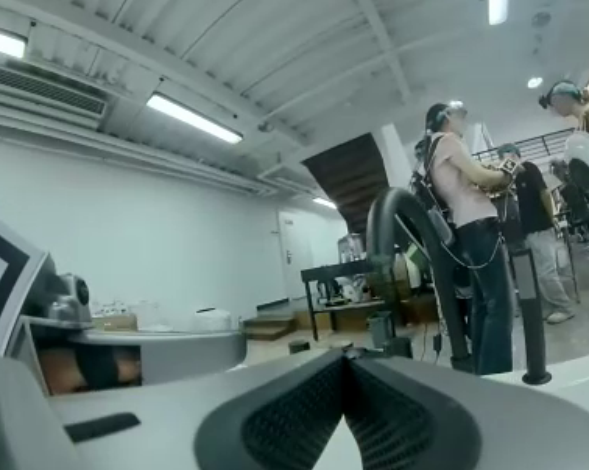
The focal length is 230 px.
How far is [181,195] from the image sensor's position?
352.5cm

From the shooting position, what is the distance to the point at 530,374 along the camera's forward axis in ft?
0.620

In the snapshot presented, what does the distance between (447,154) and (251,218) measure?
3916mm

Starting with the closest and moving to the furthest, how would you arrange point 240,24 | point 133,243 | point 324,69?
1. point 240,24
2. point 324,69
3. point 133,243

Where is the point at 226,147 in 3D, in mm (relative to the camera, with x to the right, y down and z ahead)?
(-1050, -1313, 3469)

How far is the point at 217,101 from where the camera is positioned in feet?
7.604

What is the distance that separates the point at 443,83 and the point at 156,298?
458.6cm

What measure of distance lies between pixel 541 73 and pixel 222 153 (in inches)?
183.53

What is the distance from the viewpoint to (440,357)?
139.7cm

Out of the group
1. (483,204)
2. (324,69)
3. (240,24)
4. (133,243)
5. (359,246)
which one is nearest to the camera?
(483,204)

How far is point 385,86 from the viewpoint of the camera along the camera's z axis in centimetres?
241.7

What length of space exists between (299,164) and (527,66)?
367.5 centimetres

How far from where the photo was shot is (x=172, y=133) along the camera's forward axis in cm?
293.3

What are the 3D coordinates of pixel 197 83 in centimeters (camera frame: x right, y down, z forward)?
(-98.7, -143.5, 202.7)

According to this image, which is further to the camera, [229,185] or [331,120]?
[229,185]

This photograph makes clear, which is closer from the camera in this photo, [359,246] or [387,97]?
[387,97]

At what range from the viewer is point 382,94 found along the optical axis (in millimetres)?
2560

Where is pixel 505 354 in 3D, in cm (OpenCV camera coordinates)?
(88.1, 53.4, 69.9)

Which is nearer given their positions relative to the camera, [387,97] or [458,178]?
[458,178]

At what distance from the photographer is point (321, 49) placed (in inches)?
75.50

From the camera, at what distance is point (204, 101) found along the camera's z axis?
248.7 cm

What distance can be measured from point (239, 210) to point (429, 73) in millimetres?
3659

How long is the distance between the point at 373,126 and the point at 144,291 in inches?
144.94
